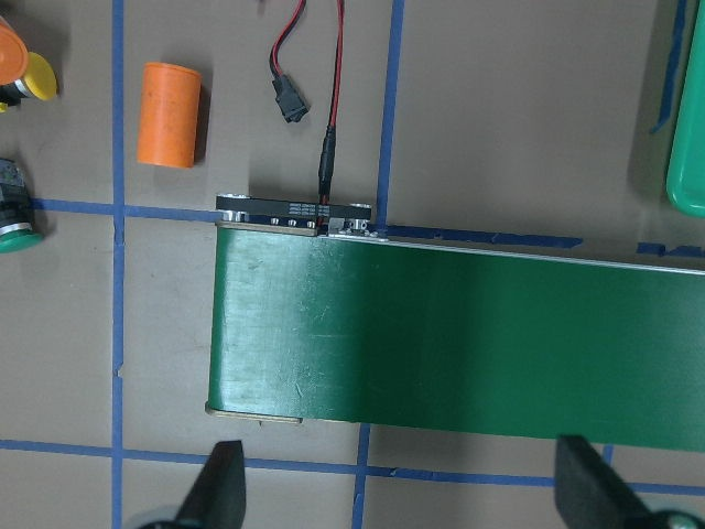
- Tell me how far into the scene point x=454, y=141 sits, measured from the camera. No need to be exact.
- about 0.46 m
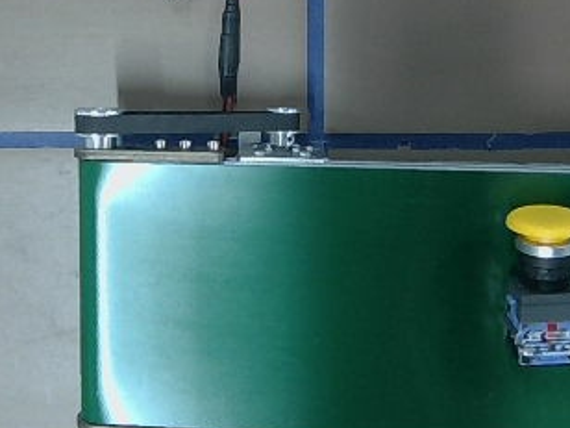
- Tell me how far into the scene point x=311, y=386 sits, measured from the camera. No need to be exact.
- about 0.48 m
